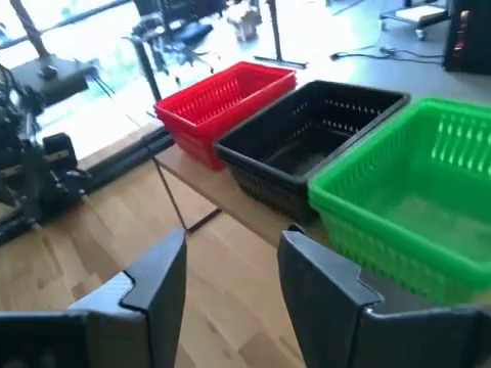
Q1. Lateral offset direction of the black basket at x=275, y=149 relative to the TCP: left or right?
A1. Right.

Q2. Should you shift left or right to be lined up with the green basket at x=416, y=197?
A2. I'd say right.

Q3. How far is it, along the gripper's heading, from the fingertips to the black basket at x=275, y=149 in cm?
A3. About 26.7 cm, forward only.

